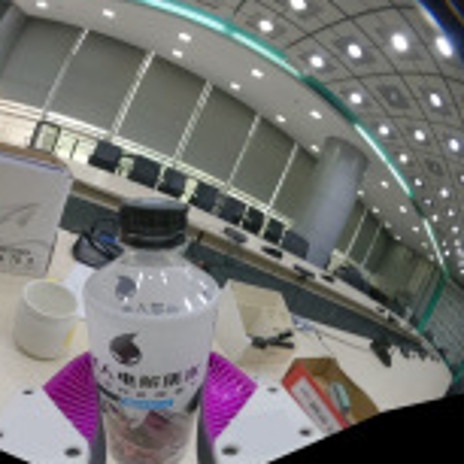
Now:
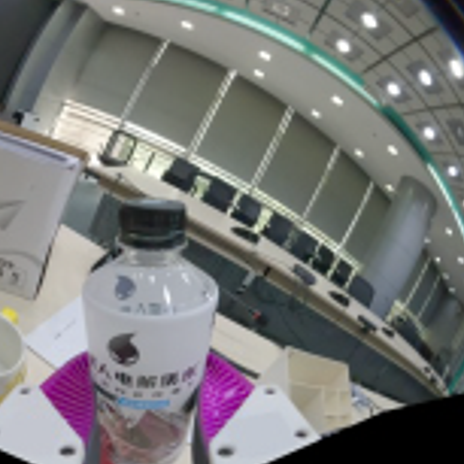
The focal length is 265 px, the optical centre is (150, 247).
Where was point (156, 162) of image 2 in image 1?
[79, 147]
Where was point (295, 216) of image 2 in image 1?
[220, 183]
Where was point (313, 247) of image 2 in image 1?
[242, 209]
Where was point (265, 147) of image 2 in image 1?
[186, 120]
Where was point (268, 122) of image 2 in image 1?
[187, 98]
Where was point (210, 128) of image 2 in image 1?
[131, 109]
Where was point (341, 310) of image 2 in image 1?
[274, 262]
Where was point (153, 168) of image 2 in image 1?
[77, 153]
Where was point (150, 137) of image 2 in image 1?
[72, 124]
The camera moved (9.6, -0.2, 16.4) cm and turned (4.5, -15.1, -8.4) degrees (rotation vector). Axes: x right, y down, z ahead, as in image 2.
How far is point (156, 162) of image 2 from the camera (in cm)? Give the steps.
Match in image 1: (79, 147)
Lens distortion: too large to triangulate
Depth ≈ 476.5 cm
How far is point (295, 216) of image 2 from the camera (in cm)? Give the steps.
Match in image 1: (220, 183)
Lens distortion: too large to triangulate
Depth ≈ 476.6 cm
